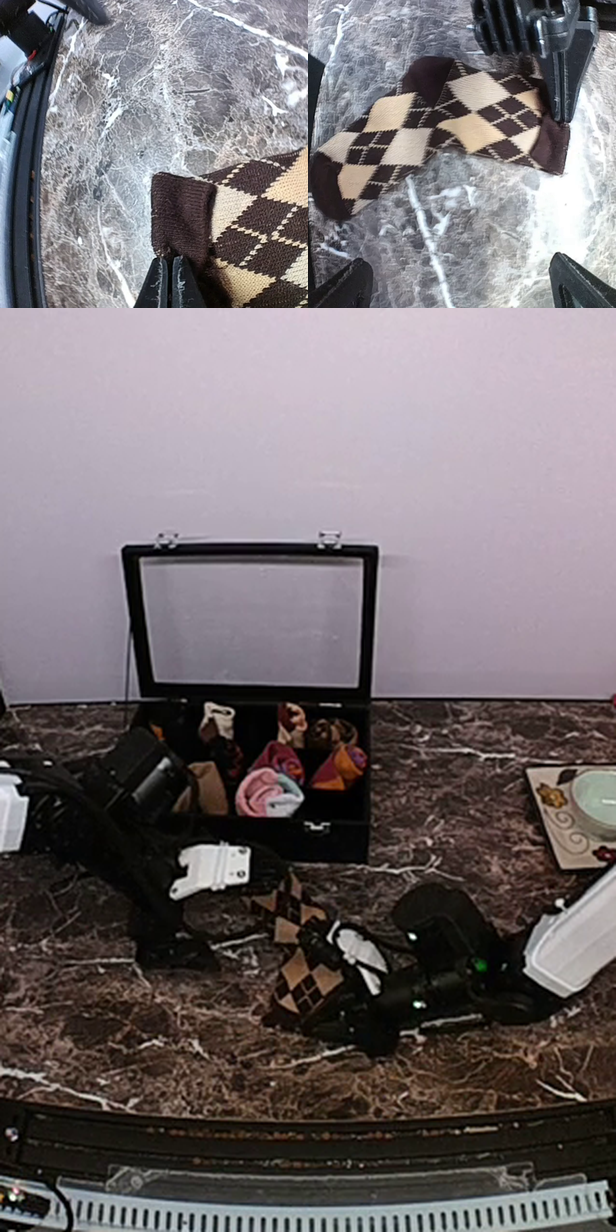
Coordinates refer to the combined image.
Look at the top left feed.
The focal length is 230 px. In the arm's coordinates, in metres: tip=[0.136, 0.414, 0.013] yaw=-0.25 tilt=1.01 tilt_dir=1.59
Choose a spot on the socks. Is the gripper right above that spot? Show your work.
Socks: pixel (284, 204)
Going straight down, the gripper lands at: (169, 268)
Offset right in the picture ≈ 0.053 m
Offset up in the picture ≈ 0.024 m
Picture right, in the arm's axes = (cos(yaw), sin(yaw)) = (cos(-0.25), sin(-0.25)) = (0.969, -0.247)
Picture up, in the arm's axes = (-sin(yaw), cos(yaw)) = (0.247, 0.969)
Move = offset right · picture right + offset up · picture up = 0.053 · (0.969, -0.247) + 0.024 · (0.247, 0.969) = (0.057, 0.010) m
New position = tip + move = (0.136, 0.414) + (0.057, 0.010) = (0.193, 0.424) m
Distance to move = √(0.057² + 0.010²) = 0.058 m
Lined up (within 0.02 m)? 0.058 ≥ 0.02, so no
